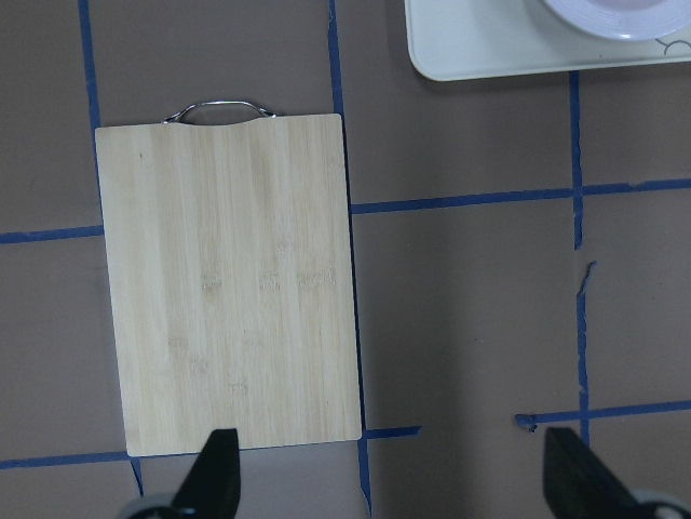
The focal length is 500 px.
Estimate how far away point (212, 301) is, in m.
0.506
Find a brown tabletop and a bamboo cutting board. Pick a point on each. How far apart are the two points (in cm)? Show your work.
Brown tabletop: at (463, 313), depth: about 52.2 cm
Bamboo cutting board: at (227, 282), depth: about 50.5 cm
Gap across the image: about 24.5 cm
Depth gap = 52.2 - 50.5 = 1.7 cm
Straight-line distance = sqrt(gap across the image^2 + depth gap^2) = sqrt(24.5^2 + 1.7^2) = 24.6 cm
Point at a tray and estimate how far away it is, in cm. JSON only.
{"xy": [474, 49], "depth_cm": 49.7}
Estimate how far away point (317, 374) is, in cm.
51.6
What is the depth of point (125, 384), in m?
0.511
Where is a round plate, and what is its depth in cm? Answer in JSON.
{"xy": [614, 16], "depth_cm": 49.9}
